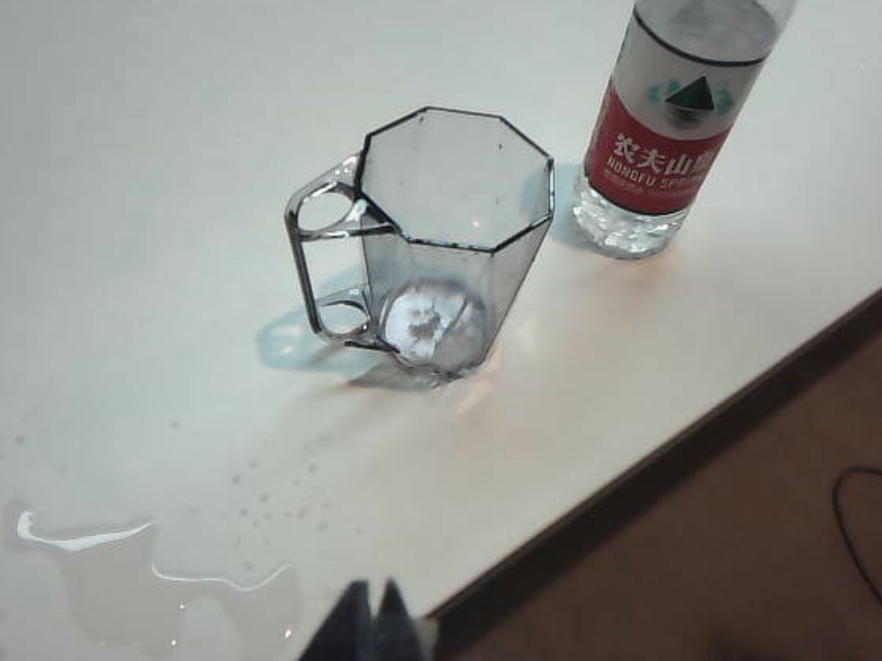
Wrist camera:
TCP to the mug seen at (438, 244) along tool axis ... 0.182 m.
the bottle seen at (675, 117) lateral position vs fingertips ... Right: 0.114 m.
gripper advance needed to reach the bottle seen at (675, 117) ... 0.273 m.
gripper lateral delta to the mug seen at (438, 244) ... Right: 0.006 m.
